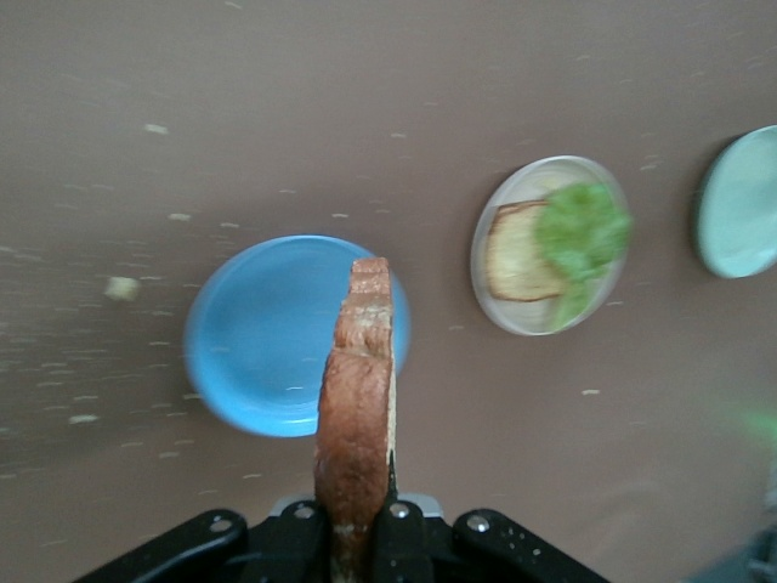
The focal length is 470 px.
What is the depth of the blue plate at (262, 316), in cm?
43.5
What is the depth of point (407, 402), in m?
0.528
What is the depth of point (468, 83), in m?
0.450
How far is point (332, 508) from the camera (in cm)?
11.9
